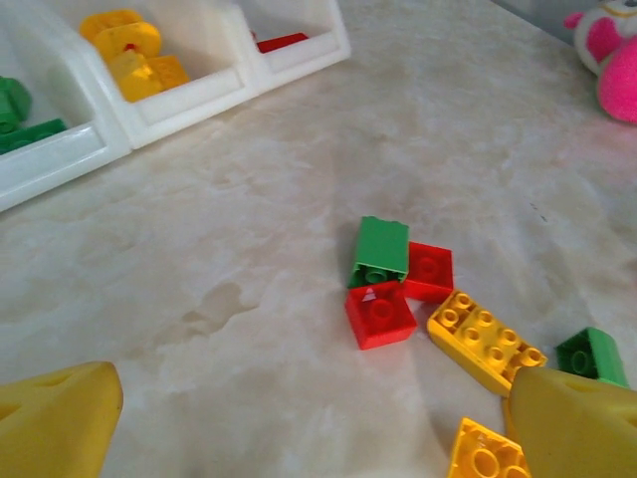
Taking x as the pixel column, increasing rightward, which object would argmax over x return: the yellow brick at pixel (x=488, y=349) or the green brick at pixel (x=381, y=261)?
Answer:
the yellow brick
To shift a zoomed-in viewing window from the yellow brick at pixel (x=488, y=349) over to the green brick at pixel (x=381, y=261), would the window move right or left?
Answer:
left
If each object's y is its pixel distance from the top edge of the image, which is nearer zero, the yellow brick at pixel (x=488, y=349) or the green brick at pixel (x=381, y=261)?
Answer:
the green brick
